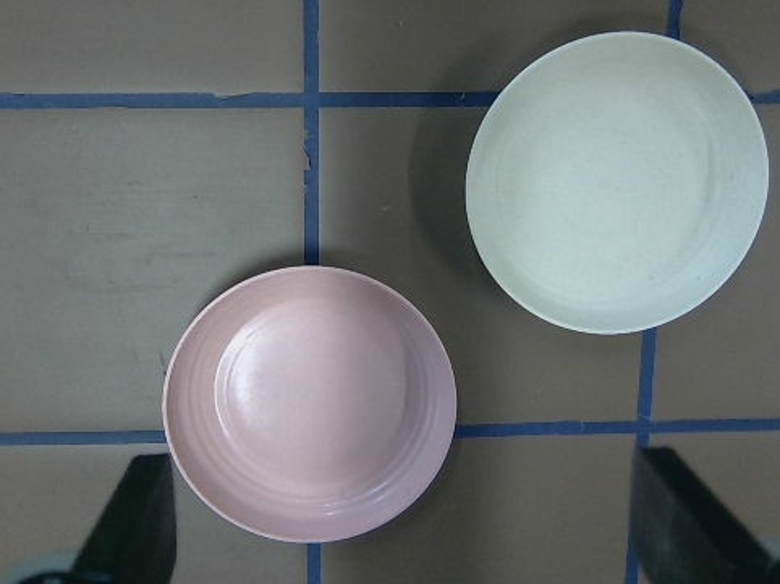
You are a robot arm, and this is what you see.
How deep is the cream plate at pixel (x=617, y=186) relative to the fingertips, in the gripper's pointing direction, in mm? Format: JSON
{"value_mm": 361}
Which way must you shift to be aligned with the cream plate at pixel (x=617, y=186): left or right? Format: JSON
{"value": "right"}
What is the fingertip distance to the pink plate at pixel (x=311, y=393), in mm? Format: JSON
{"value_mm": 388}
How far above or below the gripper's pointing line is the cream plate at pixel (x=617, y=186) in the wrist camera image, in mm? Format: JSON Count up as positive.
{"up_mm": 25}
